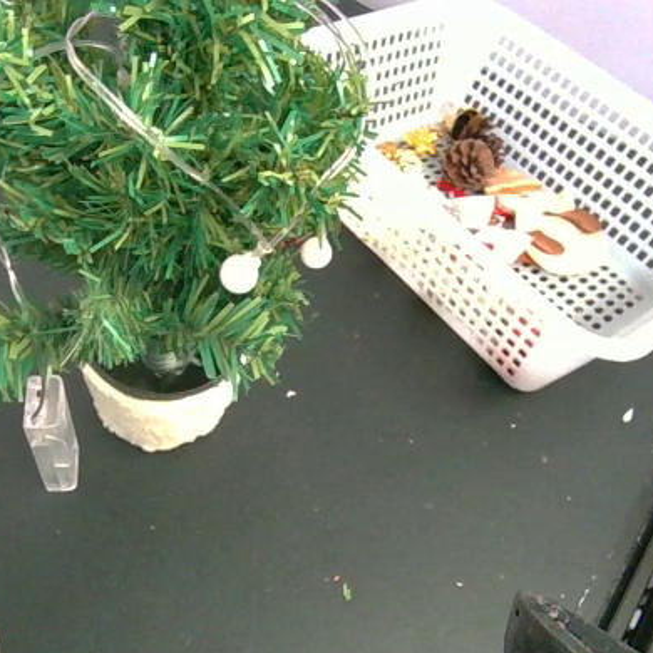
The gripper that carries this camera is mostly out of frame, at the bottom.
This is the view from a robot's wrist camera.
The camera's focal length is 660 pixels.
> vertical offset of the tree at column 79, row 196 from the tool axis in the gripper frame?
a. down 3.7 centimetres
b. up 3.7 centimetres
b.
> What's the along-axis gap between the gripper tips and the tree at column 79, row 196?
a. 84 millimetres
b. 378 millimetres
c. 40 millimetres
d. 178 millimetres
d.
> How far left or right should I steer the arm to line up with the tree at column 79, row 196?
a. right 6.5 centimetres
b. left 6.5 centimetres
b.
